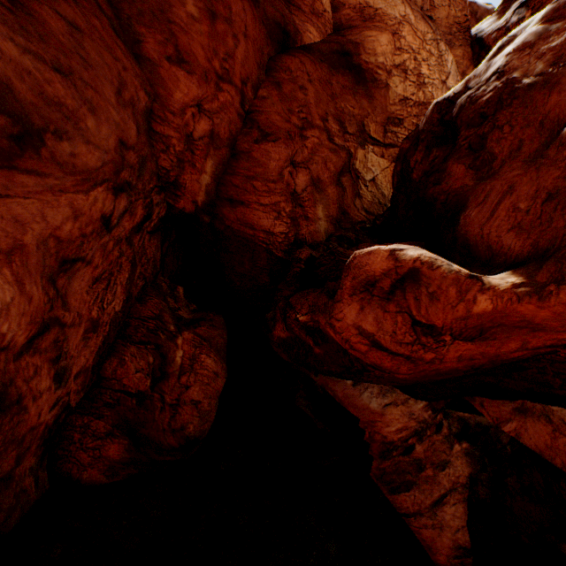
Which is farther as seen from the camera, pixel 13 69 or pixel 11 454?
pixel 11 454

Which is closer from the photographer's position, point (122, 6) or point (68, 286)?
point (68, 286)

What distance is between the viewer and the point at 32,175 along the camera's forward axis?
780 cm

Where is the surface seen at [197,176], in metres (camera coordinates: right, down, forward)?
(-4.10, -5.12, 13.59)

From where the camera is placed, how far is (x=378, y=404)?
11891mm

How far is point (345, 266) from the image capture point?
7293 mm

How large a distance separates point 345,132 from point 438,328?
11.0 m

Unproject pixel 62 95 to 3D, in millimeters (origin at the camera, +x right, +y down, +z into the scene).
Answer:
(-6359, -5416, 8156)

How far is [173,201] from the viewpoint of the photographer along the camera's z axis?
45.9ft

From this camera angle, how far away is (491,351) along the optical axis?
640 centimetres

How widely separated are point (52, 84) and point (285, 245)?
9.76 meters

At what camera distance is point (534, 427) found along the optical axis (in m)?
10.0

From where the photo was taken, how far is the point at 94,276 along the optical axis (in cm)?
1019

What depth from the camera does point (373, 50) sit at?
13133mm

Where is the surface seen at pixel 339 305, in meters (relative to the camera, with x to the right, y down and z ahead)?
(1.52, 0.61, 7.68)

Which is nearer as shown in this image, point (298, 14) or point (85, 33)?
point (85, 33)

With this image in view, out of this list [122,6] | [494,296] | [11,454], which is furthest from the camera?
[122,6]

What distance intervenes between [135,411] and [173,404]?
146 cm

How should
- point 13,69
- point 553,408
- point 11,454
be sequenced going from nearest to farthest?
point 13,69
point 11,454
point 553,408

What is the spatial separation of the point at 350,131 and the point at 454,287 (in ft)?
35.9

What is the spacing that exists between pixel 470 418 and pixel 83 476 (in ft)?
55.9

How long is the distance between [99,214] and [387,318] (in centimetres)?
953

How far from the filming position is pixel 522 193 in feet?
18.4
